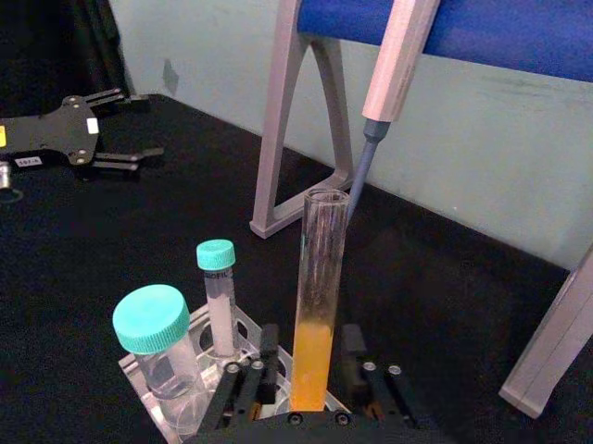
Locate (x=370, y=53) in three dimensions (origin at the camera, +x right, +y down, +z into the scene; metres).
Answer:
(0.085, -0.191, 0.408)

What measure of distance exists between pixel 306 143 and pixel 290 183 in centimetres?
9.0

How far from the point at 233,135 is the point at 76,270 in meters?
0.34

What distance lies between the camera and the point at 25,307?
1.096ft

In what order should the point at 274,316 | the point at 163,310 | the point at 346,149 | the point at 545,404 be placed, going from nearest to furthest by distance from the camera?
the point at 163,310, the point at 545,404, the point at 274,316, the point at 346,149

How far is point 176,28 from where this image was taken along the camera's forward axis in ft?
2.18

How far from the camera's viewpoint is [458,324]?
1.015 ft

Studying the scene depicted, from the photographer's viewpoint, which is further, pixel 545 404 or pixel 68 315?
pixel 68 315

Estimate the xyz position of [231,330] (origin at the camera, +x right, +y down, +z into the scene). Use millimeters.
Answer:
(-39, 68, 228)

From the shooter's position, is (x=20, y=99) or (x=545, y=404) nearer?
(x=545, y=404)

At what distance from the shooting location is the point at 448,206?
1.391 ft

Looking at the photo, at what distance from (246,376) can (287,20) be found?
0.29 metres

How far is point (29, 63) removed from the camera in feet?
2.60

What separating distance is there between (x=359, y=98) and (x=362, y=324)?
27.5 centimetres

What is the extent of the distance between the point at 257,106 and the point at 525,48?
0.45 metres

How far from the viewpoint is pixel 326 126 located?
0.51 m

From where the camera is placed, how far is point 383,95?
0.786 ft

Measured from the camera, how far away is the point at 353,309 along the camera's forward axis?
1.070ft

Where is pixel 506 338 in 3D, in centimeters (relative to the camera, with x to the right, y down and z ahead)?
(17.4, 9.5, 29.6)

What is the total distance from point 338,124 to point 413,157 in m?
0.10

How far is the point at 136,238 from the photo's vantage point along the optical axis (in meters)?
0.41

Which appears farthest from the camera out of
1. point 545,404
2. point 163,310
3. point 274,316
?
point 274,316

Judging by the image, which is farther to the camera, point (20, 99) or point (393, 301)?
point (20, 99)
